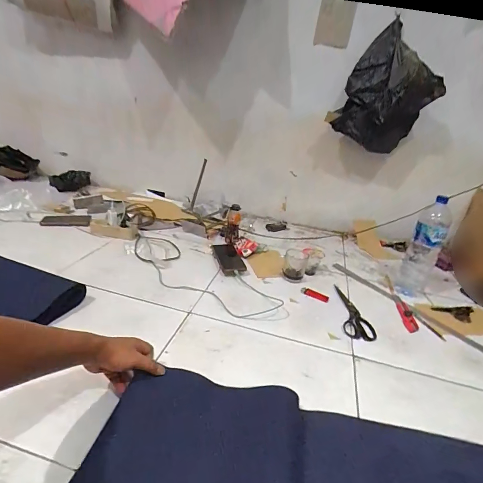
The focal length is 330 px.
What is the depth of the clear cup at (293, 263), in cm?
102.4
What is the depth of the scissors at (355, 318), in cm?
89.0
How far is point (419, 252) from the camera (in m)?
0.945
